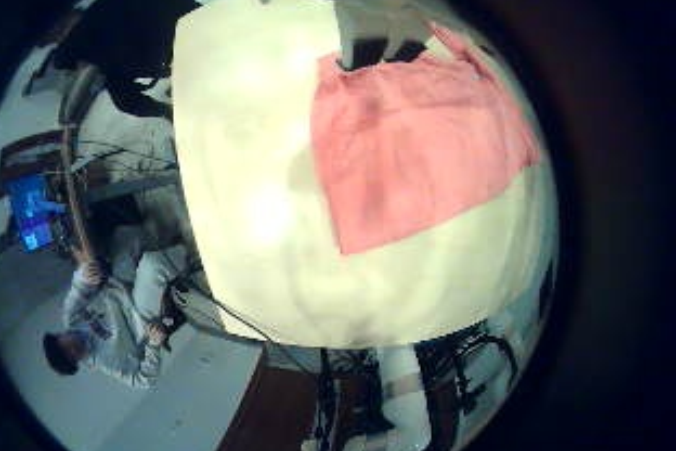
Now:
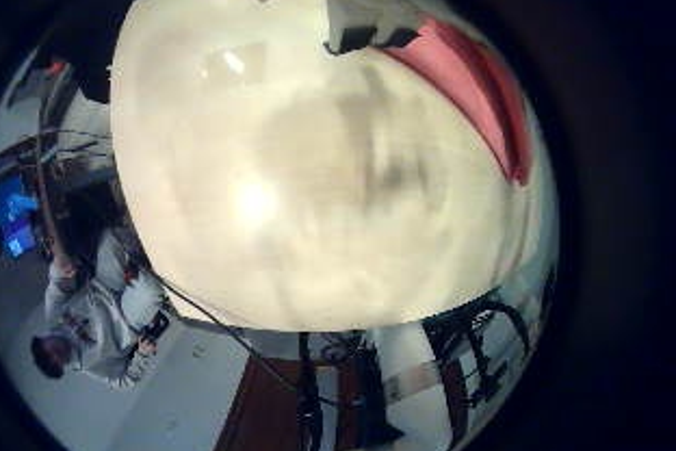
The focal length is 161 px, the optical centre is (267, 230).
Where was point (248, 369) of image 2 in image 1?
[256, 375]
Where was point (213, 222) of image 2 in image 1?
[283, 276]
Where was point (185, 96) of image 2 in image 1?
[273, 186]
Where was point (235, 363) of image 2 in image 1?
[244, 367]
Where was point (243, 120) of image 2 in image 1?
[319, 219]
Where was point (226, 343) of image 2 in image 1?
[236, 348]
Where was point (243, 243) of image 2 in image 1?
[302, 291]
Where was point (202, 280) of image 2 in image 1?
[261, 309]
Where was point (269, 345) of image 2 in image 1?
[282, 354]
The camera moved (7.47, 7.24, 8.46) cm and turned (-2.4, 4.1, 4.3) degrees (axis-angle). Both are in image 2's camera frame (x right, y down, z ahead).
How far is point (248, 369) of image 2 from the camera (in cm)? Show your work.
Same point in image 1: (256, 375)
Lens distortion: too large to triangulate
Depth by eye ≈ 112.2 cm
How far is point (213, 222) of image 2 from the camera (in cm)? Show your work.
Same point in image 1: (283, 276)
Lens distortion: small
Corrected for the turn = (283, 276) rotated by (2.4, -4.1, -4.3) degrees = (274, 268)
Shift in x = 274 − 213 = 61 px
Pixels from centre = 274 − 267 = 7 px
Depth = (focal length × move right − pixels from centre × move ahead) ÷ shift = (161 × 7.47 − 7 × 8.46) ÷ 61 = (1202.67 − 59.22) ÷ 61 = 1143.45 ÷ 61 = 18.7 cm
